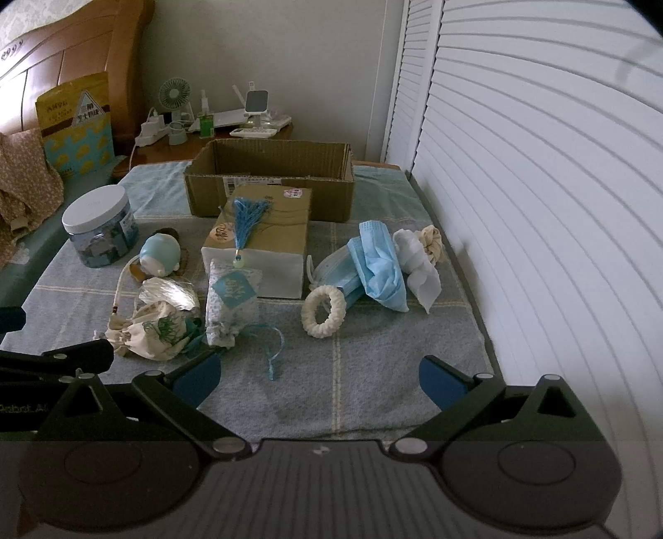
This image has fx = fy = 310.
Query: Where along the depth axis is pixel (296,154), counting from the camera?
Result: It's roughly 46.5 cm from the lens.
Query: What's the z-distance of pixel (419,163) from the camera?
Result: Its depth is about 54.2 cm.
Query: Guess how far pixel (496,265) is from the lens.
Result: That's 29.2 cm.
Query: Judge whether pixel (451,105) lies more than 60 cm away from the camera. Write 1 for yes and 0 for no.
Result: 0
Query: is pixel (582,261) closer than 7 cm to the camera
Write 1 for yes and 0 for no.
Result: 0
